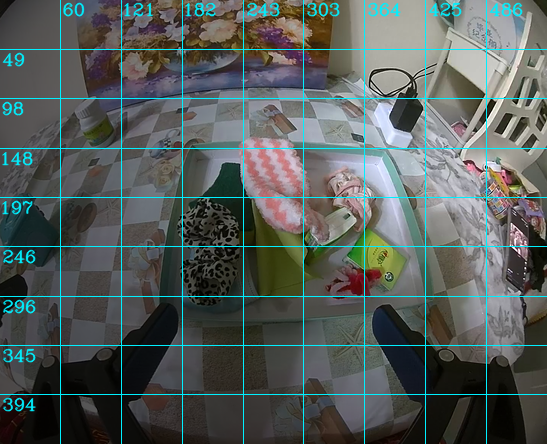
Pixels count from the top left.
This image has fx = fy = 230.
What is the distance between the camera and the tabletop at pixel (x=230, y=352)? Roughly 196 millimetres.
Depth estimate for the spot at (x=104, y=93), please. 394 millimetres or so.
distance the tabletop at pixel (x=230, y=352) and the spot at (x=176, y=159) Somewhere around 282 millimetres.
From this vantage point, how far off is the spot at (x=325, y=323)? I'd say 218 millimetres.
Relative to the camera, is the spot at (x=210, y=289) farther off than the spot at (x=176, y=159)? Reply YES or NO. NO
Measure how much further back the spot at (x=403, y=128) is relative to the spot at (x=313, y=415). Approximately 201 millimetres.
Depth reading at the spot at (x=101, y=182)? The depth is 307 millimetres.
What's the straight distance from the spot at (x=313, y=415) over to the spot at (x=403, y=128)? Just about 457 millimetres.
